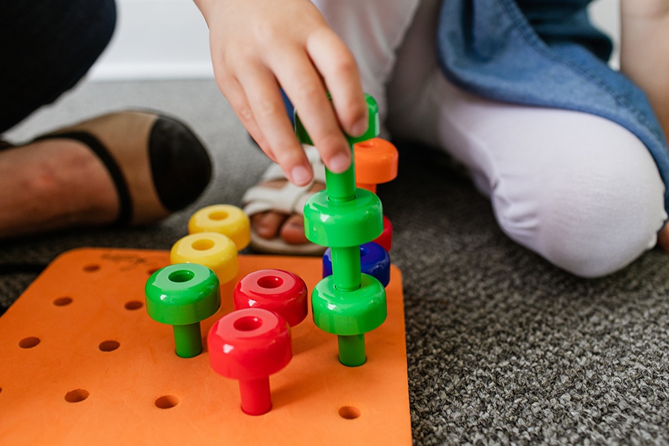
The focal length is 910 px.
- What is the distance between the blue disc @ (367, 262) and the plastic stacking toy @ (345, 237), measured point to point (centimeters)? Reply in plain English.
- The segment joining the blue disc @ (367, 262) and the plastic stacking toy @ (345, 237) has a length of 6.0cm.
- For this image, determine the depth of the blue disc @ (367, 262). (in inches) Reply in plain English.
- The estimated depth of the blue disc @ (367, 262) from the camera is 16.1in.
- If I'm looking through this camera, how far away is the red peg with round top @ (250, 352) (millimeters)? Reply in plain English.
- From the lens, the red peg with round top @ (250, 352) is about 340mm away.
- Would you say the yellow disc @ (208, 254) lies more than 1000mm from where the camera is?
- No
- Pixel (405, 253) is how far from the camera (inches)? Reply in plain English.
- The distance from the camera to pixel (405, 253) is 20.3in.
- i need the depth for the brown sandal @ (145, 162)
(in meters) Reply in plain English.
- Looking through the camera, the brown sandal @ (145, 162) is about 0.529m away.
